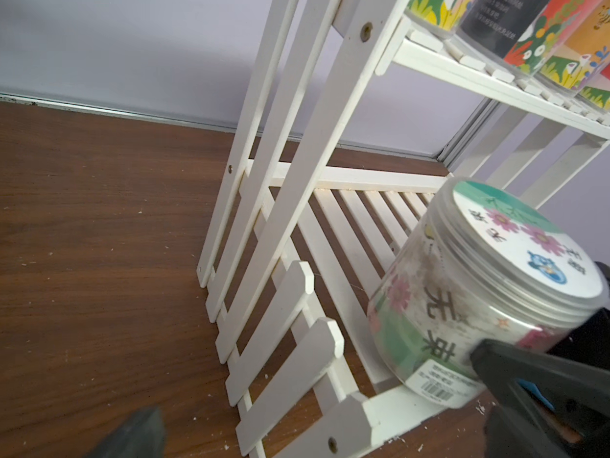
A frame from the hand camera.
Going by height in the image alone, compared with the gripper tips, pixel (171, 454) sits lower.
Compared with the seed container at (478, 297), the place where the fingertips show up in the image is lower.
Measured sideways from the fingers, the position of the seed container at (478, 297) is 7.0 cm right.
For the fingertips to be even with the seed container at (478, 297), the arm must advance 5.2 cm.
